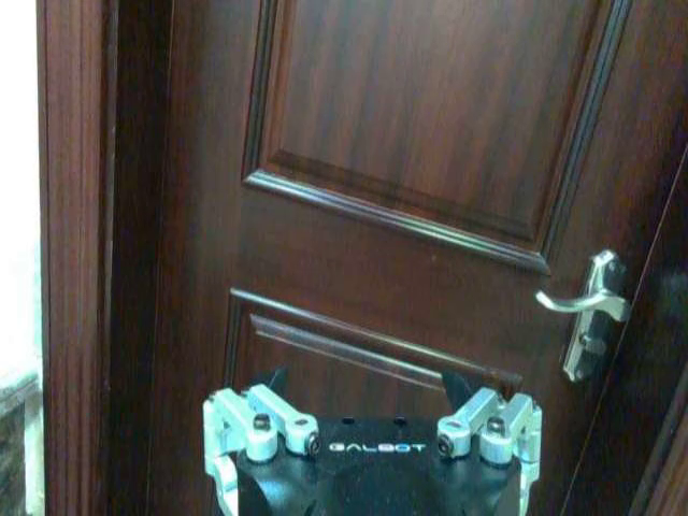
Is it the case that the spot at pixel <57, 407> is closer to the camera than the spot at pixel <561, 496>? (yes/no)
yes
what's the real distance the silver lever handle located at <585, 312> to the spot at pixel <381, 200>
29.5 cm
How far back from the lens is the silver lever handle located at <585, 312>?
47.0 cm
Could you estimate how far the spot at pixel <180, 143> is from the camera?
48.3 cm
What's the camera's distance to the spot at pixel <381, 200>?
48.1 cm
